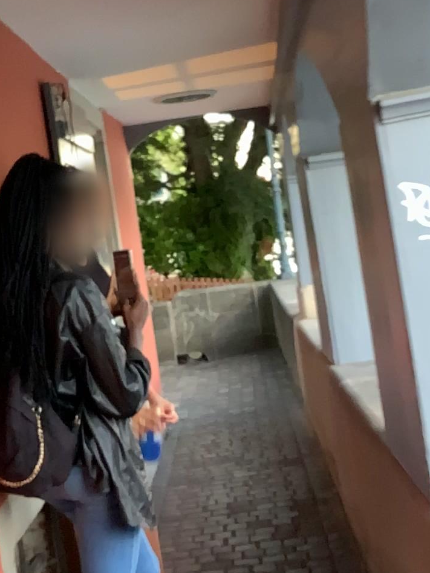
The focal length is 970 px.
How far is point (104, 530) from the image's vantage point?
2.36 metres

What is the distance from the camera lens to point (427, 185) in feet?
7.02

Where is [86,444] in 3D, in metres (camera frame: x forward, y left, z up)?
(2.29, 0.30, -0.37)

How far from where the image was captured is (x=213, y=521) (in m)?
4.65

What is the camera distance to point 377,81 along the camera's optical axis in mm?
2254

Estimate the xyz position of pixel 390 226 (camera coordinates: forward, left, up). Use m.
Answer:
(2.11, -0.38, 0.13)

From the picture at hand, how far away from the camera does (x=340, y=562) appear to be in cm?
391

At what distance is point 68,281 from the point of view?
225 centimetres

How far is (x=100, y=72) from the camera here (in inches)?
181

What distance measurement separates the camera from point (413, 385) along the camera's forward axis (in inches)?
85.1

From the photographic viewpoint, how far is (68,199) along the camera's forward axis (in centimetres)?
244
